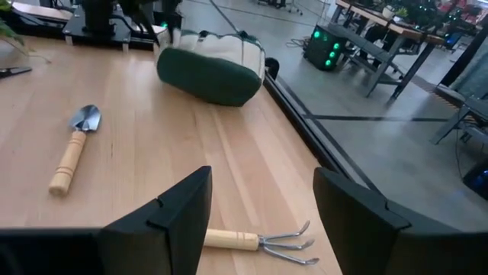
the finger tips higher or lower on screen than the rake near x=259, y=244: higher
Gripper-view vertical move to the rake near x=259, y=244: down
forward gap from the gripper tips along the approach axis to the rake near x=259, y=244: 116 millimeters
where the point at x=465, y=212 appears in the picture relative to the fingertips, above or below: below
